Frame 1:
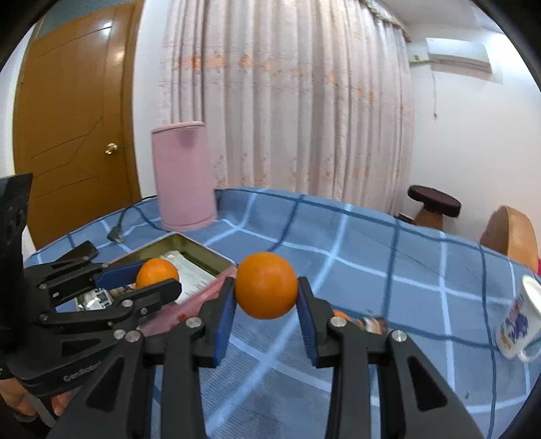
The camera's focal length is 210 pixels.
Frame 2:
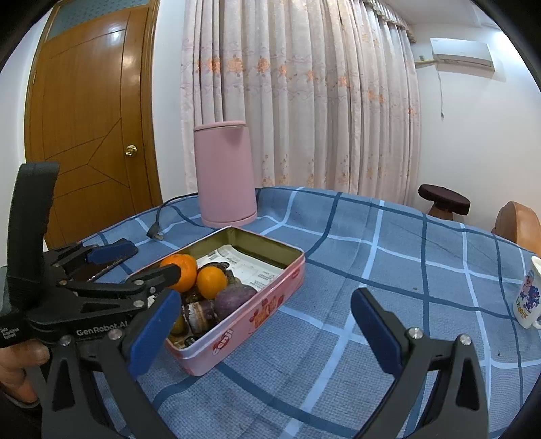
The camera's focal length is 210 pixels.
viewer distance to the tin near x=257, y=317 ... 21 cm.
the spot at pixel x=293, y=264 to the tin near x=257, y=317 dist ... 8 cm.
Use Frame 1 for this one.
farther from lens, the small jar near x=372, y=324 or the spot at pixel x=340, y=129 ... The spot at pixel x=340, y=129.
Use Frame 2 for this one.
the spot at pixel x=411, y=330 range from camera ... 6 cm.
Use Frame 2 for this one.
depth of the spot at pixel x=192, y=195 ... 63 cm.
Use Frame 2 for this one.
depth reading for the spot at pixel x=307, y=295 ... 26 cm.
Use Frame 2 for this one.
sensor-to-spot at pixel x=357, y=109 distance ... 124 cm.
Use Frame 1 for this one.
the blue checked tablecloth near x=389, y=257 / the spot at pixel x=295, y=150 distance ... 107 cm.
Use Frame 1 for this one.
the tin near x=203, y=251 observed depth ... 29 cm.
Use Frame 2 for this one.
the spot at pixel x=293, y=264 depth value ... 25 cm.
